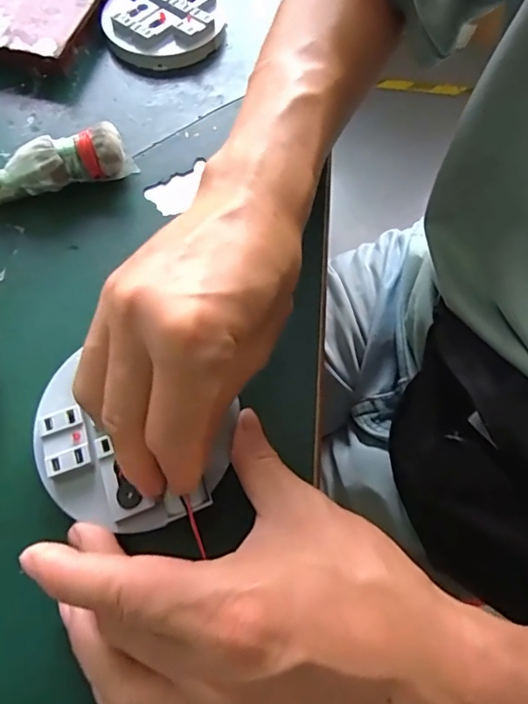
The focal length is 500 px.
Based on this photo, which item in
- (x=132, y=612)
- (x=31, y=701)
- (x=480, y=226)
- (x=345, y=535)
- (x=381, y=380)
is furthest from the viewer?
(x=381, y=380)

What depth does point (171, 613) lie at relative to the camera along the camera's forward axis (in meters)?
0.20

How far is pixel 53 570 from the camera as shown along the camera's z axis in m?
0.21

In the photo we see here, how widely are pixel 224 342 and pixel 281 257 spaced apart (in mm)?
52

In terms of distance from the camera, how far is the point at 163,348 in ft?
0.61

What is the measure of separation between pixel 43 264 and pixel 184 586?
0.21 m

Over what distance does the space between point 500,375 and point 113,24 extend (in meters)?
0.40

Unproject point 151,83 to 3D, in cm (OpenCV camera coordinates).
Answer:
(-9.2, -22.0, 36.8)

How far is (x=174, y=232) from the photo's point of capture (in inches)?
8.42

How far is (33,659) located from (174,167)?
290 millimetres

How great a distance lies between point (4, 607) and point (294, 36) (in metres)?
0.34

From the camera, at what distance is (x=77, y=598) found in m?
0.21

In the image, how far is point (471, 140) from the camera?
0.28 m

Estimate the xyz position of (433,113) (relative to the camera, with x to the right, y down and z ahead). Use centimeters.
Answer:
(26.8, -38.5, 74.2)

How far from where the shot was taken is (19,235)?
316 millimetres

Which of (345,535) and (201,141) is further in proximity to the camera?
(201,141)

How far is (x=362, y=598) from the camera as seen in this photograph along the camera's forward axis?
21.1 cm

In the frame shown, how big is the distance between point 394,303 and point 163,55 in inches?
11.21

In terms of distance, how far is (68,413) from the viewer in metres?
0.26

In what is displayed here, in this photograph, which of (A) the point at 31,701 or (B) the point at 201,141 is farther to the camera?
(B) the point at 201,141

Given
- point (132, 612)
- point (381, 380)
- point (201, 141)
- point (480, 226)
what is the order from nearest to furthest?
point (132, 612)
point (480, 226)
point (201, 141)
point (381, 380)

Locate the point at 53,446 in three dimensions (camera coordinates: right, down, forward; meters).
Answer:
(-0.104, 0.042, 0.255)

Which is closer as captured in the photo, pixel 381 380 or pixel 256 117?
pixel 256 117
